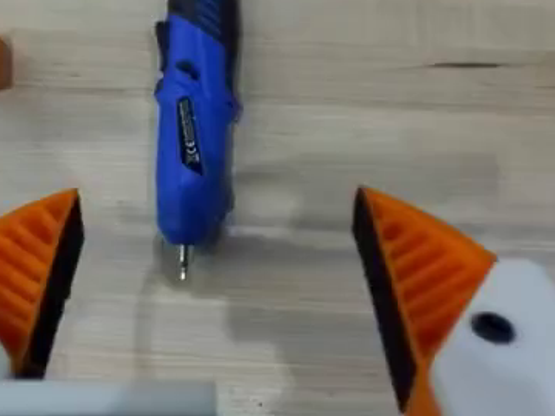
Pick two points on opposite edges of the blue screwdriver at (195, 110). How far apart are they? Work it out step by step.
Physical size ≈ 5.2 cm
Endpoints: (159, 110), (238, 110)
Size in the image = 238 - 159 = 79 px
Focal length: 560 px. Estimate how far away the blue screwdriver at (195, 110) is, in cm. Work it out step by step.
Depth = focal length * physical size / size in the image = 560 * 5.2 / 79 = 36.9 cm
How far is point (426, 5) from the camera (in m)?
0.40
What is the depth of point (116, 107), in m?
0.41
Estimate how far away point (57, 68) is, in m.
0.41
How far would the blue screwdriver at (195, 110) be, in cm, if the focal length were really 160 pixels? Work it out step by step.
Depth = focal length * physical size / size in the image = 160 * 5.2 / 79 = 10.5 cm
